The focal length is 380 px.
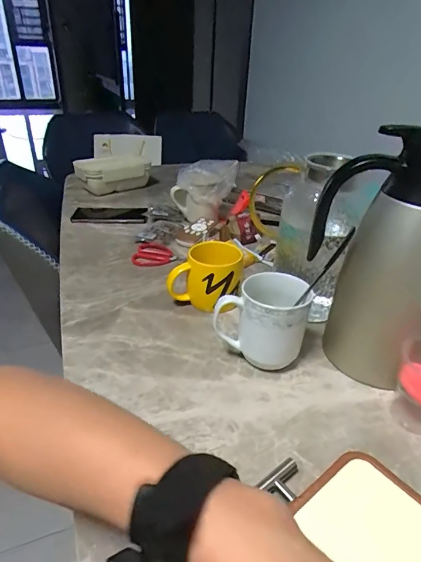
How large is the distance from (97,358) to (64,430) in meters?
0.253

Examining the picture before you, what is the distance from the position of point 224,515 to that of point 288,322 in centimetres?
25.5

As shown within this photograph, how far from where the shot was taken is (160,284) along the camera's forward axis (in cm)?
62.3

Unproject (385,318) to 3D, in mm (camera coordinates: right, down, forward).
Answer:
(204, 44, 441)

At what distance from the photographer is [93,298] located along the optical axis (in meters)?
0.578

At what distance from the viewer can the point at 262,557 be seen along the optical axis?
0.175 m

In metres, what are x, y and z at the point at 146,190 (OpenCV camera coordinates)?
(-0.168, -0.239, 1.001)

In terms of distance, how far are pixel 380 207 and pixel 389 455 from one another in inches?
10.06

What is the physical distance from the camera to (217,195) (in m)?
0.817

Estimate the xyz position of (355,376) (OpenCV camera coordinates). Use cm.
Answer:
(18.0, 11.9, 47.2)

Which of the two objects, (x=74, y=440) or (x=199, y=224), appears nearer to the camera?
(x=74, y=440)

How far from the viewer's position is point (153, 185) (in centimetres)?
101.8

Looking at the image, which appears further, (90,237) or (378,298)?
(90,237)

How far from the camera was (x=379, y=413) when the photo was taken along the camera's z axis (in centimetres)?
42.4

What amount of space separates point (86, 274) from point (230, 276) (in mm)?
258

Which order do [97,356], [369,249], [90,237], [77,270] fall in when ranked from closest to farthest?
[369,249], [97,356], [77,270], [90,237]

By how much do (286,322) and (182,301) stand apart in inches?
7.97

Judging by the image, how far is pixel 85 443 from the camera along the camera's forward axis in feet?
0.731

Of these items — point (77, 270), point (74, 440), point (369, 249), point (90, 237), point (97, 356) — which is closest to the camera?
point (74, 440)

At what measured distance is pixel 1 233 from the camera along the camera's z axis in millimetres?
646

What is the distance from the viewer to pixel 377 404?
0.434 meters

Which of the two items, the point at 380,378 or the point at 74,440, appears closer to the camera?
the point at 74,440

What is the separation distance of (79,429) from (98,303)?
35.8cm
